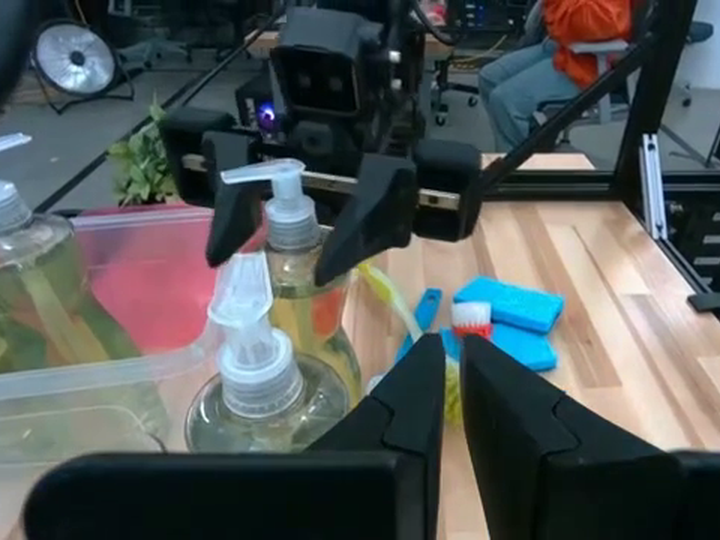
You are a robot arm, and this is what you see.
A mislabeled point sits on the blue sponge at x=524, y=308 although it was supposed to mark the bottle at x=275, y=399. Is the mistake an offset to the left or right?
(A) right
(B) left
(A)
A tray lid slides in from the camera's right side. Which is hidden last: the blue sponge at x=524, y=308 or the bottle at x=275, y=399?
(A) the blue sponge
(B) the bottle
(B)
